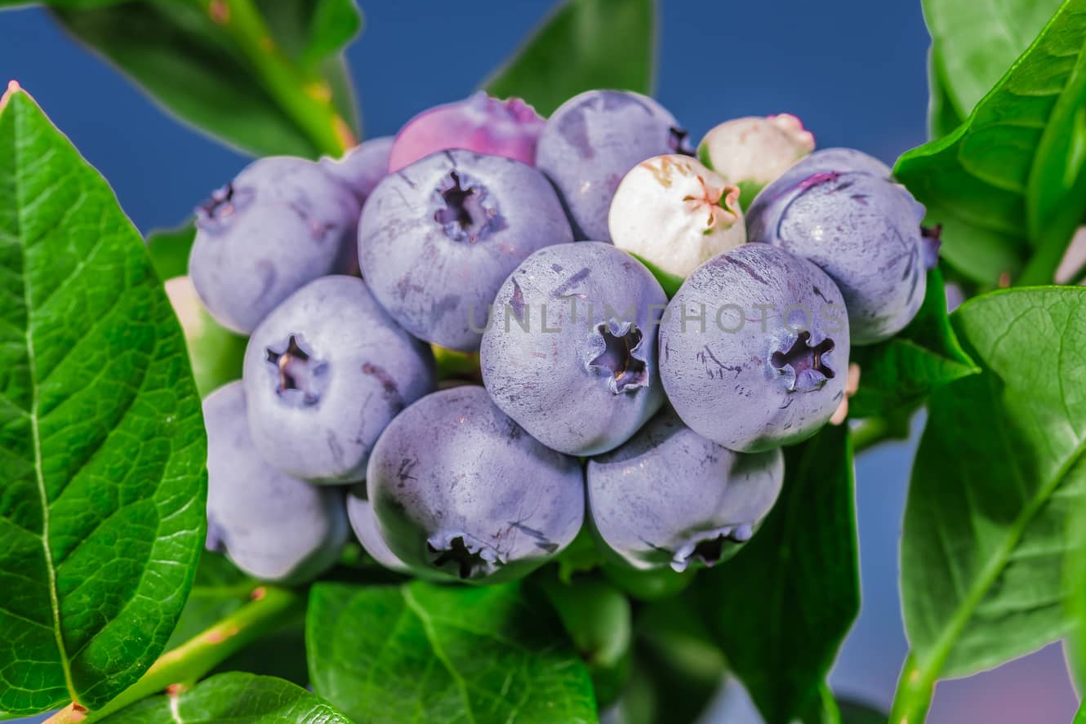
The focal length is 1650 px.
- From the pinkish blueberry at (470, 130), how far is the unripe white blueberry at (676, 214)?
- 23 mm
